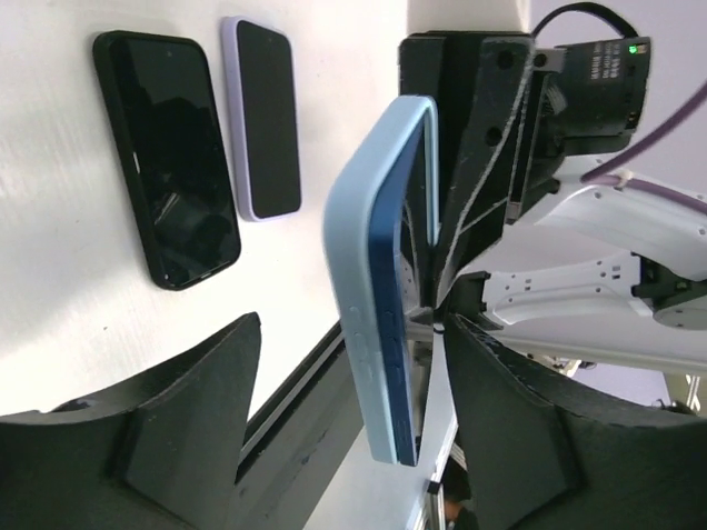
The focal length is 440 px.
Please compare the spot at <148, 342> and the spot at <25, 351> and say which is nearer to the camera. the spot at <25, 351>
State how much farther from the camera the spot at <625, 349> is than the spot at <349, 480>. about 32.0 centimetres
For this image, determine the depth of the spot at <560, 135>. about 26.7 centimetres
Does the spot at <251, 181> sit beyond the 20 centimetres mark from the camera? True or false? true
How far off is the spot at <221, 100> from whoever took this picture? about 31.5 centimetres
